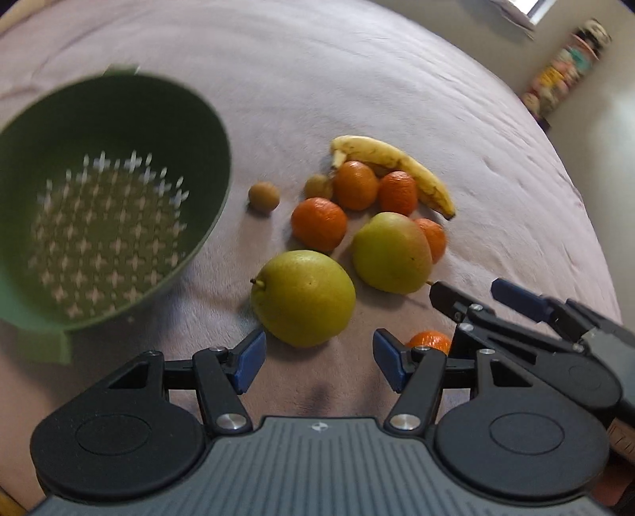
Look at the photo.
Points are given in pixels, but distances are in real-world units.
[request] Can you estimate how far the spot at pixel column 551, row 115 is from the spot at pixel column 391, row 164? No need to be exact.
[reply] 2437 millimeters.
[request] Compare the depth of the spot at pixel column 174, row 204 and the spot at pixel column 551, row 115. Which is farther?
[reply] The spot at pixel column 551, row 115.
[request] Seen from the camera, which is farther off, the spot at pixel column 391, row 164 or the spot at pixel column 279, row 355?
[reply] The spot at pixel column 391, row 164.
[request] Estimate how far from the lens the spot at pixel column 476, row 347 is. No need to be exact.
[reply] 115 millimeters.
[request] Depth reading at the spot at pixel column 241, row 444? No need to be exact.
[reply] 53 millimeters.
